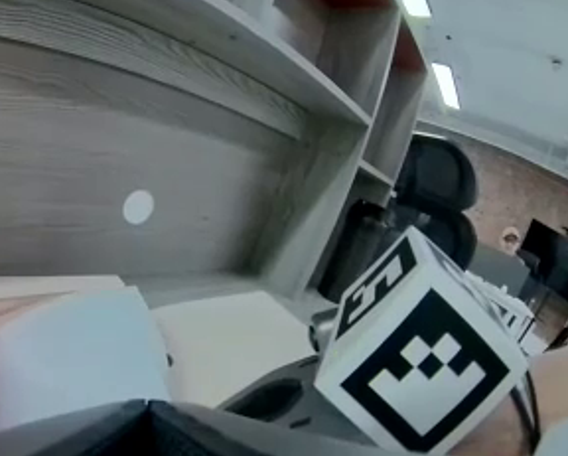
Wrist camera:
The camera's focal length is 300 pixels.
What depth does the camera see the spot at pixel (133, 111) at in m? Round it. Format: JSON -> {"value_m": 0.31}
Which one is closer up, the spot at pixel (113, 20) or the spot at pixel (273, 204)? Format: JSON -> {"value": "spot at pixel (113, 20)"}
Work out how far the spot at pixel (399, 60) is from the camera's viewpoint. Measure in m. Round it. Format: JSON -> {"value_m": 0.69}
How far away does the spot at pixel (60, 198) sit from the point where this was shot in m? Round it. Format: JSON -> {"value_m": 0.27}
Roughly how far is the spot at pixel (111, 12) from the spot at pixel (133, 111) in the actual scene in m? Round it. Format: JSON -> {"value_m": 0.11}
